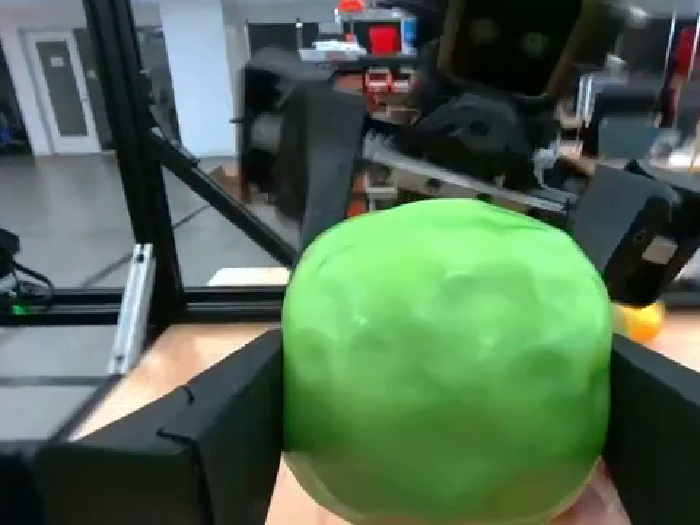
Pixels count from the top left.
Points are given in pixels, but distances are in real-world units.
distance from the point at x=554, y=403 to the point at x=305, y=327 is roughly 4.5 cm
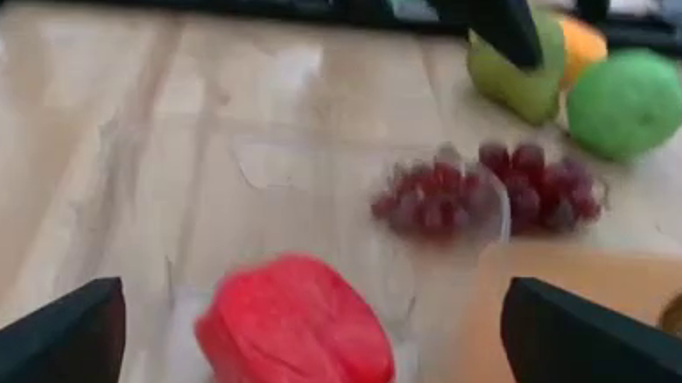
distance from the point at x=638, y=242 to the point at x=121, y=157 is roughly 35.5 cm
